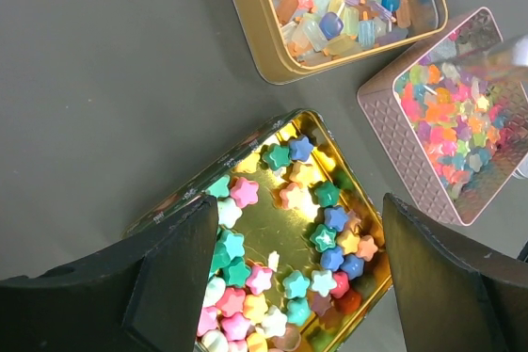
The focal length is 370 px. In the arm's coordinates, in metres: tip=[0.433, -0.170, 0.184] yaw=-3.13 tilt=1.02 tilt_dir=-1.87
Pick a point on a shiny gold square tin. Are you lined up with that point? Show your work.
Shiny gold square tin: pixel (269, 227)
Going straight down, the gripper lands at: (210, 195)
Offset right in the picture ≈ 0.051 m
Offset up in the picture ≈ -0.027 m
Picture right, in the arm's axes = (cos(yaw), sin(yaw)) = (cos(-3.13), sin(-3.13)) = (-1.000, -0.012)
Picture up, in the arm's axes = (-sin(yaw), cos(yaw)) = (0.012, -1.000)
Move = offset right × picture right + offset up × picture up = 0.051 × (-1.000, -0.012) + (-0.027) × (0.012, -1.000) = (-0.051, 0.026) m
Target = tip + move = (0.433, -0.170) + (-0.051, 0.026) = (0.382, -0.144) m
Length of the move = √((-0.051)² + 0.026²) = 0.057 m
Lined up (within 0.02 m)? 0.057 ≥ 0.02, so no
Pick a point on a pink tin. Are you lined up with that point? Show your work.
Pink tin: pixel (472, 31)
Going straight down, the gripper lands at: (210, 195)
Offset right in the picture ≈ 0.285 m
Offset up in the picture ≈ 0.182 m
Picture right, in the arm's axes = (cos(yaw), sin(yaw)) = (cos(-3.13), sin(-3.13)) = (-1.000, -0.012)
Picture up, in the arm's axes = (-sin(yaw), cos(yaw)) = (0.012, -1.000)
Move = offset right × picture right + offset up × picture up = 0.285 × (-1.000, -0.012) + 0.182 × (0.012, -1.000) = (-0.283, -0.185) m
Target = tip + move = (0.433, -0.170) + (-0.283, -0.185) = (0.150, -0.355) m
Length of the move = √((-0.283)² + (-0.185)²) = 0.338 m
Lined up (within 0.02 m)? 0.338 ≥ 0.02, so no
